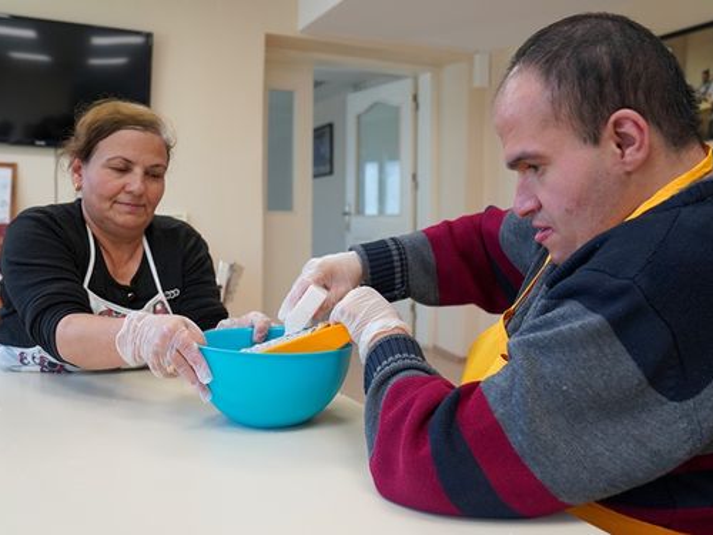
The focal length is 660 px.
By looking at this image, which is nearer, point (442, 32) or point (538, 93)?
point (538, 93)

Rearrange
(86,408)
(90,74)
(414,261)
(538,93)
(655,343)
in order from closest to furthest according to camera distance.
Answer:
(655,343) → (538,93) → (86,408) → (414,261) → (90,74)

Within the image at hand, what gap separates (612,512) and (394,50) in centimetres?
377

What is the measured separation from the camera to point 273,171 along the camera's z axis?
4147 millimetres

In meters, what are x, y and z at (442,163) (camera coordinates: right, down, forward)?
(0.60, -0.72, 4.58)

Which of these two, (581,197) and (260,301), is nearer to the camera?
(581,197)

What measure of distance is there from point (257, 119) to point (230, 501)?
318 cm

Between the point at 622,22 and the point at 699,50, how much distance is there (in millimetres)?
2681

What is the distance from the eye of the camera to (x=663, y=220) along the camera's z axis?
62cm

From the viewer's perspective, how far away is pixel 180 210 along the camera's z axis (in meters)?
3.48

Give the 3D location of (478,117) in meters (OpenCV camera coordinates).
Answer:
(0.81, -0.99, 4.38)

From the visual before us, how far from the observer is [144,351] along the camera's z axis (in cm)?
96

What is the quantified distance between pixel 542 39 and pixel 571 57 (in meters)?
0.06

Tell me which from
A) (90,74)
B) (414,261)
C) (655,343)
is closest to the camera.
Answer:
(655,343)

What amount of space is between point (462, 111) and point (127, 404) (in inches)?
147

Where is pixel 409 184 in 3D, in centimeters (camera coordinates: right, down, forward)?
(38, -59, 475)

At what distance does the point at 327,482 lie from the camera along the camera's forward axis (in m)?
0.71

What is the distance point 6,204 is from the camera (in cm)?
313

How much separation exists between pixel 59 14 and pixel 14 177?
2.68 feet

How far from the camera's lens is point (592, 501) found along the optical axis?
633mm

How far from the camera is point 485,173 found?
4.42 meters

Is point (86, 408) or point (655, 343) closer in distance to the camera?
point (655, 343)

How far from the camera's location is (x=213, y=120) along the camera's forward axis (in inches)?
139
